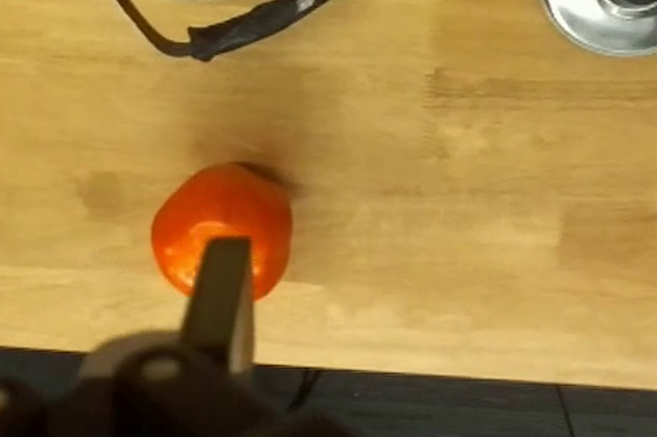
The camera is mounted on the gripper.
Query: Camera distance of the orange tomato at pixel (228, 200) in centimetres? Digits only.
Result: 51.9
